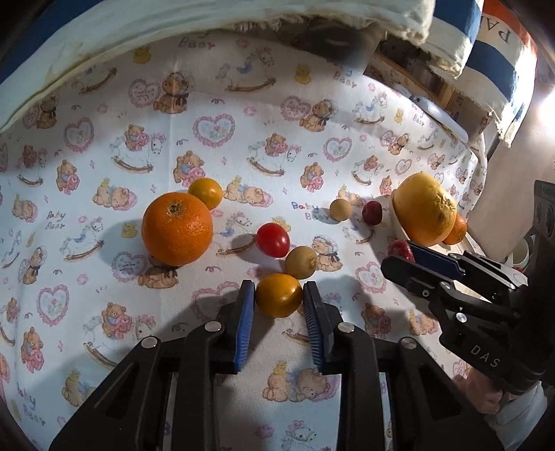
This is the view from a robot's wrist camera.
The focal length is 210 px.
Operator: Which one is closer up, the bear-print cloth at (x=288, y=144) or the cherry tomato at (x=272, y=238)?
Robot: The cherry tomato
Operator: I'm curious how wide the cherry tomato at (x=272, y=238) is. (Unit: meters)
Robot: 0.027 meters
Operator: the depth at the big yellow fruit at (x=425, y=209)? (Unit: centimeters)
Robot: 18.4 centimeters
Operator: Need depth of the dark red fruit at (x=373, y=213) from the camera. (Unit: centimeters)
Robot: 21.9 centimeters
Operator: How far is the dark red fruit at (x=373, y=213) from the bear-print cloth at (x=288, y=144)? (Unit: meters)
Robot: 0.118 meters
